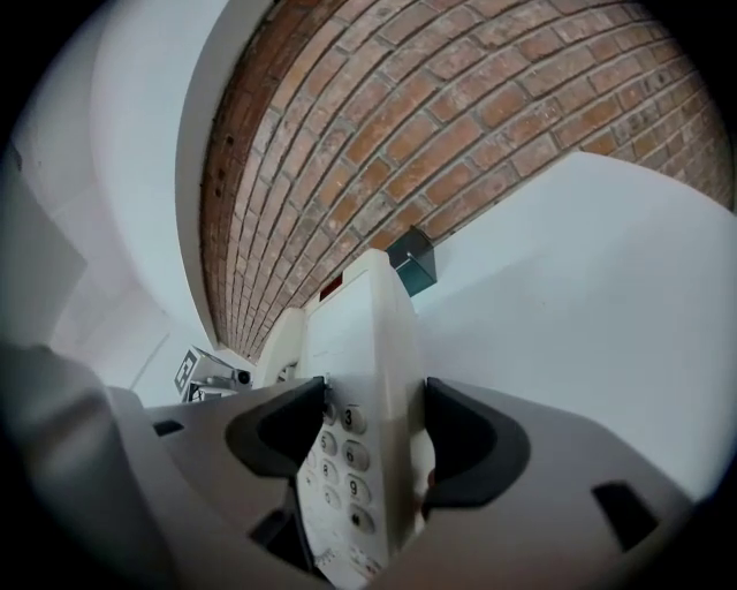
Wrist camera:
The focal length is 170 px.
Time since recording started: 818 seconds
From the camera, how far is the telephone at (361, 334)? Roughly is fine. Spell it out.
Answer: nine centimetres
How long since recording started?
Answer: 818 seconds
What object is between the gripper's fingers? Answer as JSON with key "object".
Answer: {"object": "telephone"}
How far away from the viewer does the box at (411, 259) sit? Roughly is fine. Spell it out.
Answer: twenty-nine centimetres
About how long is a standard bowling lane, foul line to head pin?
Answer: 60 feet (about 18.3 m)
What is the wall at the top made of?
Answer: Bricks and mortar
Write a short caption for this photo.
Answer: A gripper reaches around a pale object on a white surface in a fisheye view.
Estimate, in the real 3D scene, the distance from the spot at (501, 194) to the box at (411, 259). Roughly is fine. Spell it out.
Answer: twenty-five centimetres
